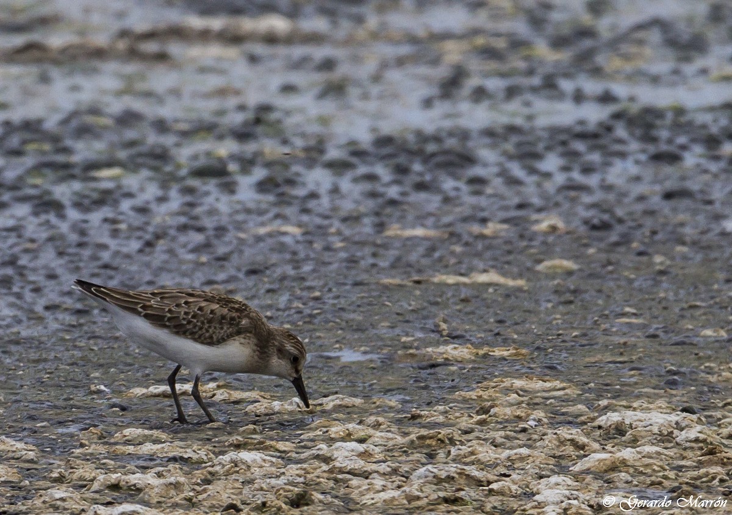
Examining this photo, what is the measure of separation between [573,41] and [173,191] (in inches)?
397

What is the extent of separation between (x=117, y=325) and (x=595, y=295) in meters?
4.37

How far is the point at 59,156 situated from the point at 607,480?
9.65 meters

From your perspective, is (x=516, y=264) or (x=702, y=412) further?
(x=516, y=264)

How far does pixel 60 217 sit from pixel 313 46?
31.5 feet

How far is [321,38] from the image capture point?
21172mm

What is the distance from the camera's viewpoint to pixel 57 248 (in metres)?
11.2

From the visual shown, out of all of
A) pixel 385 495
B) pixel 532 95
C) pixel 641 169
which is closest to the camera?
pixel 385 495

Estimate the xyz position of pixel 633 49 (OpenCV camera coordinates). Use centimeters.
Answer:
(475, -370, 1995)

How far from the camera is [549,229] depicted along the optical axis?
1190 cm

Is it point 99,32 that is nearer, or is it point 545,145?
point 545,145

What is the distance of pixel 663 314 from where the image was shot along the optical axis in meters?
9.52

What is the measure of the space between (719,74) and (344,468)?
13764mm

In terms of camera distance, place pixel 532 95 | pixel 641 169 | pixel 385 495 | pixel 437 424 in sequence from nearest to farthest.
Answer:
pixel 385 495 → pixel 437 424 → pixel 641 169 → pixel 532 95

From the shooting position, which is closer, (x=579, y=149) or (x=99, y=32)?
(x=579, y=149)

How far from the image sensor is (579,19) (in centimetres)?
2253

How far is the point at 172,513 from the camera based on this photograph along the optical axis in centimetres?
577

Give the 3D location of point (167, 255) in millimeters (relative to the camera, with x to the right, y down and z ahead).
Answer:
(-1983, -24, 11211)

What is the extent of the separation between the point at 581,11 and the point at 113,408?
18082 mm

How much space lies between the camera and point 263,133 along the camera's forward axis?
15383mm

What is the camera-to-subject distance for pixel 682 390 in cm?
775

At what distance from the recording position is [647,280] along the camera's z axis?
34.3 ft

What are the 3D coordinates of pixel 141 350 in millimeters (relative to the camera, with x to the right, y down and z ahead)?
(-1797, 748, 9000)
